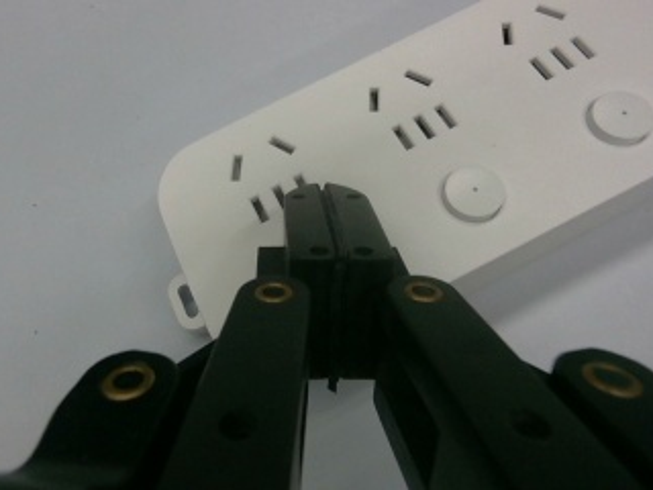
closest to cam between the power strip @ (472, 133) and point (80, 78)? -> The power strip @ (472, 133)
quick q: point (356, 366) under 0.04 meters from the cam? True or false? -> False
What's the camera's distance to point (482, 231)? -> 0.108 meters
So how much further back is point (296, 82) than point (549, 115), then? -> 0.046 meters
